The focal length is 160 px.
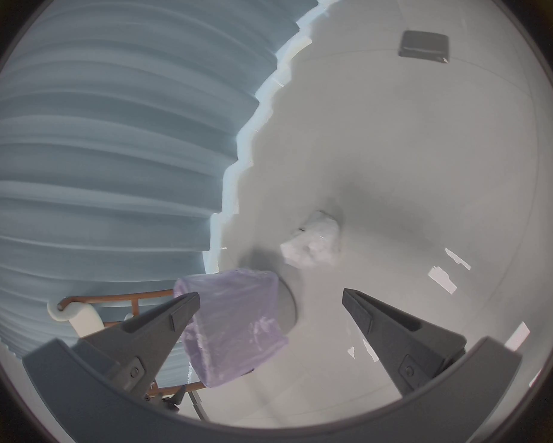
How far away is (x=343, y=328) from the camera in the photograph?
9.93 inches

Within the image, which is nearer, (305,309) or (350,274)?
(350,274)

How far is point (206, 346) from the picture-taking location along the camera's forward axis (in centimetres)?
17.1

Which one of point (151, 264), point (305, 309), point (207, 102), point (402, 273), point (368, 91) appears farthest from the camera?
point (151, 264)

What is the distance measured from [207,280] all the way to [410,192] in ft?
1.218

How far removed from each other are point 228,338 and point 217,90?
619mm

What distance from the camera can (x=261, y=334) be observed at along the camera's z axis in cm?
22.8

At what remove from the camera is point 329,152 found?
11.77 inches

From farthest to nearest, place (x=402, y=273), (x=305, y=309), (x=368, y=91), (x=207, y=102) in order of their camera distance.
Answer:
(x=207, y=102) > (x=305, y=309) > (x=368, y=91) > (x=402, y=273)

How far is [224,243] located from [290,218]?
368 millimetres

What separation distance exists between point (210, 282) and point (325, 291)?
226 millimetres

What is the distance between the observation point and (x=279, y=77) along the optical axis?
1.356ft

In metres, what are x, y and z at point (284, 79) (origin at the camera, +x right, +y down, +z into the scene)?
(0.028, -0.467, 0.399)

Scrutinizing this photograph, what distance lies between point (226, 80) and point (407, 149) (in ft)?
1.710

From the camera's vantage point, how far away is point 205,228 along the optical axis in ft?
2.233

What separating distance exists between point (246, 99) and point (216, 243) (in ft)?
1.996

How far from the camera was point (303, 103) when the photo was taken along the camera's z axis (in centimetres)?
34.9

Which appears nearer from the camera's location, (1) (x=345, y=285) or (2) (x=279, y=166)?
(1) (x=345, y=285)

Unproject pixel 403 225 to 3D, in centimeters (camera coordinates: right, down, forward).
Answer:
(19.5, 0.7, 19.9)

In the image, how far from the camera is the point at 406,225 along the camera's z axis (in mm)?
195

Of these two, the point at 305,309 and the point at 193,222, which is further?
the point at 193,222

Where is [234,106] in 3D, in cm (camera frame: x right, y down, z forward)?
(-14.5, -39.7, 45.1)

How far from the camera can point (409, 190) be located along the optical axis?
0.192m
